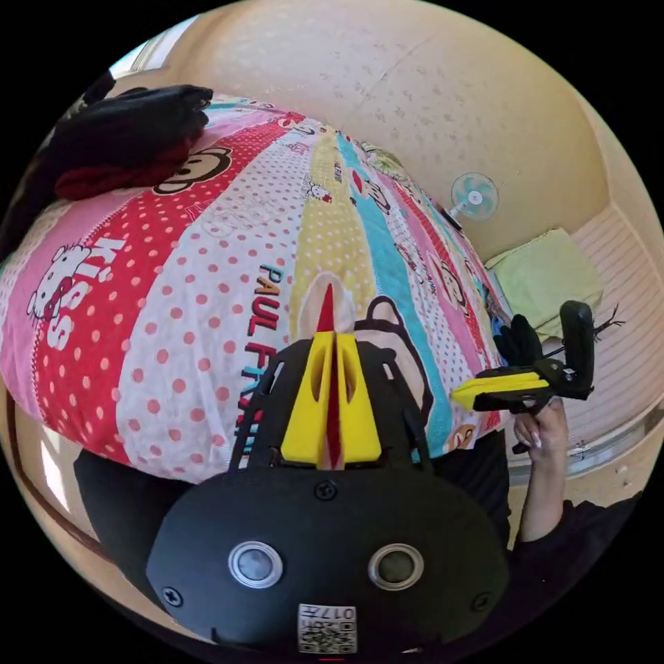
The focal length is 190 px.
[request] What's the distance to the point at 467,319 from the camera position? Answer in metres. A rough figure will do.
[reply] 0.54 metres
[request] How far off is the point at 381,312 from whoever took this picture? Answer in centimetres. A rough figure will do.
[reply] 29 centimetres
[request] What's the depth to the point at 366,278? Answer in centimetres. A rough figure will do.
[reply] 31 centimetres
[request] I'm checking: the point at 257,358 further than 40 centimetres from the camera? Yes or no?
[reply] no
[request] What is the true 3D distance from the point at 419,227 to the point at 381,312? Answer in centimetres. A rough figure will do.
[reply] 64 centimetres
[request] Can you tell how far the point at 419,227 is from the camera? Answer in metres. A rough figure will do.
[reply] 0.69 metres
